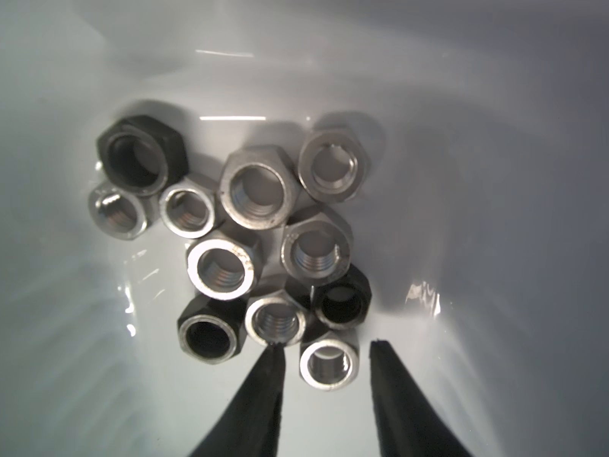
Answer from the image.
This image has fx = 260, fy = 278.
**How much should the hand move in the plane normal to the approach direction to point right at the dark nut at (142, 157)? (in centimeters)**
5.6 cm left and 6.9 cm up

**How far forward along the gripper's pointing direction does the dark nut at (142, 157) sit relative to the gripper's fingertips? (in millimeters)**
16 mm

